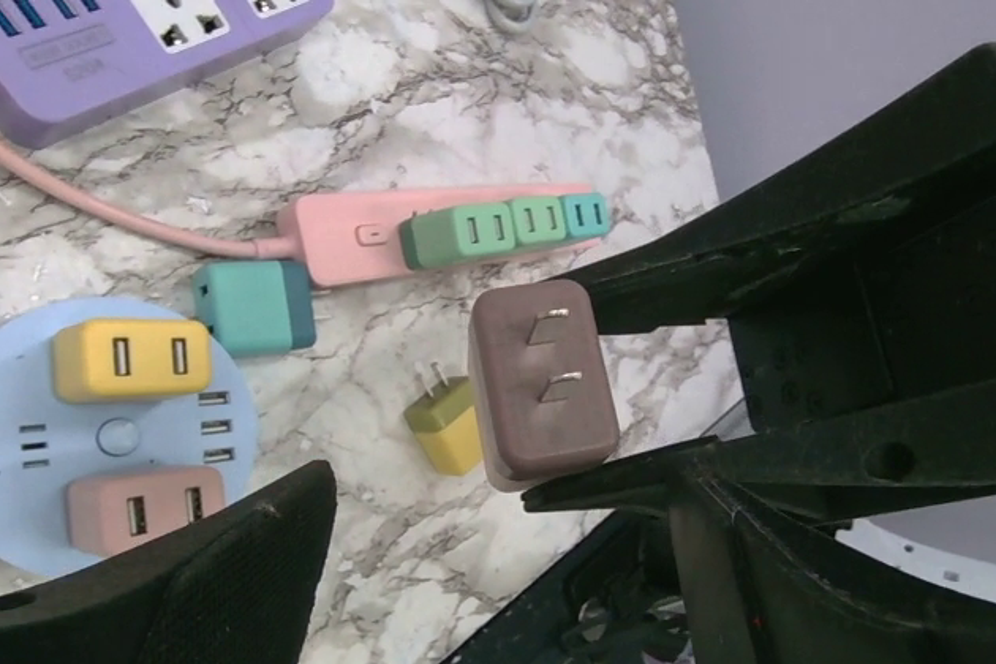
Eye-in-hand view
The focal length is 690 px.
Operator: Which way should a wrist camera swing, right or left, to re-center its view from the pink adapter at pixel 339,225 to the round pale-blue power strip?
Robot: left
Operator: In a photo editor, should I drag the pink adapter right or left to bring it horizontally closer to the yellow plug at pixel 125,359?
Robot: left
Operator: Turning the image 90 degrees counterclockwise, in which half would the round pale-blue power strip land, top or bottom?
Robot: bottom
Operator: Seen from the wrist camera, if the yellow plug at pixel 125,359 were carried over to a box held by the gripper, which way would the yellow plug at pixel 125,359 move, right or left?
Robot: right
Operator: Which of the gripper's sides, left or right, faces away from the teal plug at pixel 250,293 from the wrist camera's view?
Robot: right
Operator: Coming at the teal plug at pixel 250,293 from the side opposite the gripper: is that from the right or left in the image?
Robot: left
